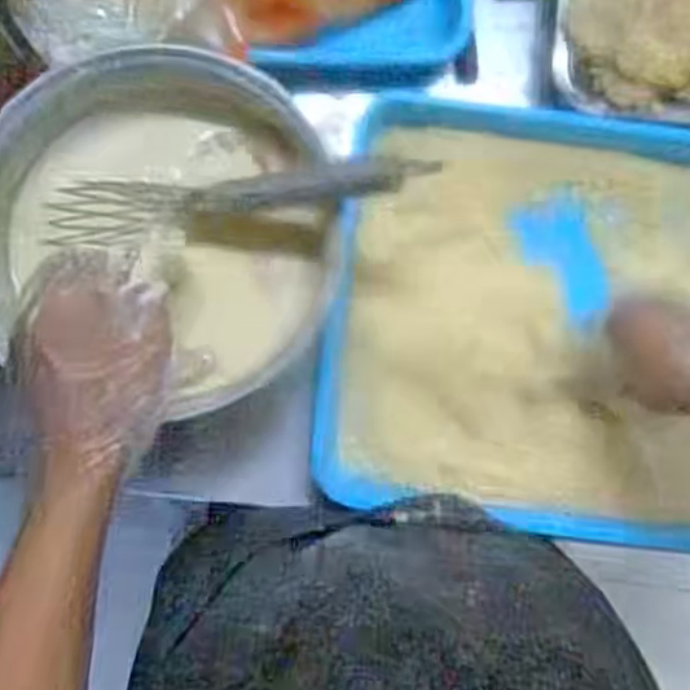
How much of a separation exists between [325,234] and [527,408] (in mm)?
201

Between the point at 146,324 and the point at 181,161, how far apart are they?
0.517ft

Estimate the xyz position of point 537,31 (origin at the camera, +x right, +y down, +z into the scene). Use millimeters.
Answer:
(156, -255, 625)

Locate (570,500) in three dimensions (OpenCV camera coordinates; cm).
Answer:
(15.9, 10.6, 59.0)

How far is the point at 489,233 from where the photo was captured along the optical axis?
619 mm

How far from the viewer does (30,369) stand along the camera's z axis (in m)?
0.45

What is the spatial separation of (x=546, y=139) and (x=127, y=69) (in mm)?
320

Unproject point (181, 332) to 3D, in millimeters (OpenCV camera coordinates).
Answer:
(-111, -12, 559)

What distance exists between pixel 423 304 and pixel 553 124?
17.6 cm

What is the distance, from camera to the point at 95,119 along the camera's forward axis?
1.715 feet

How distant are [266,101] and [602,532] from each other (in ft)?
1.23

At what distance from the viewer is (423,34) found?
62.2 cm

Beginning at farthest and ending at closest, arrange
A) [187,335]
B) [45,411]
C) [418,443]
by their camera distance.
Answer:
[418,443] → [187,335] → [45,411]

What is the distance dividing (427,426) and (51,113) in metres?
0.34

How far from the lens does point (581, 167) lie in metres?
0.62

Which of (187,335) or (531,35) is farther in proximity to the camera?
(531,35)

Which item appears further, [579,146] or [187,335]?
[579,146]

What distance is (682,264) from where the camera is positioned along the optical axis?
63.4cm

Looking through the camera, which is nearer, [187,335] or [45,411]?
[45,411]

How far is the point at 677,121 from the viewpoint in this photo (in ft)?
2.02

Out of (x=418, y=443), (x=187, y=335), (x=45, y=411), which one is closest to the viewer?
(x=45, y=411)

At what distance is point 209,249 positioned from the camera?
546 millimetres

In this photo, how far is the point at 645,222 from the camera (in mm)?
629
